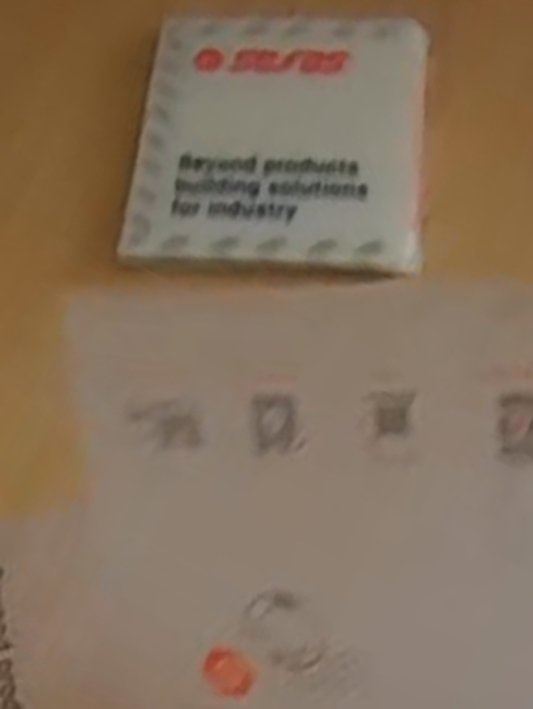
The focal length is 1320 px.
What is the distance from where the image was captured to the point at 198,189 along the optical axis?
0.449 meters

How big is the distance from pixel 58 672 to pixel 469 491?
156mm

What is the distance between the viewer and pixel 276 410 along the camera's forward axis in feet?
0.878

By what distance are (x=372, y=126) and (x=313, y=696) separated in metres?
0.231

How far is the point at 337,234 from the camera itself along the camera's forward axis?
0.434m

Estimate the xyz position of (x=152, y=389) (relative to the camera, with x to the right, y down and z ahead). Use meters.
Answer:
(-0.024, 0.008, 0.279)

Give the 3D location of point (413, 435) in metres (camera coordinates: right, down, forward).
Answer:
(0.029, 0.016, 0.256)

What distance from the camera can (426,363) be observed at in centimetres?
25.2

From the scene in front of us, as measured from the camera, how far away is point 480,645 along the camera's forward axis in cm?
26.6

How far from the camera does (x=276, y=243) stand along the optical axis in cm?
43.4

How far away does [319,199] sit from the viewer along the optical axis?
44.3cm

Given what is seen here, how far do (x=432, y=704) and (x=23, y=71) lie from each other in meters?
0.330

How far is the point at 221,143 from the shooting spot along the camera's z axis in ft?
1.502

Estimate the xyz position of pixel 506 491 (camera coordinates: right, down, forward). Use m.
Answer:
(0.046, 0.026, 0.252)

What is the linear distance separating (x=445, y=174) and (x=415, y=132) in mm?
18

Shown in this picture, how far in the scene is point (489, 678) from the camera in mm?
267
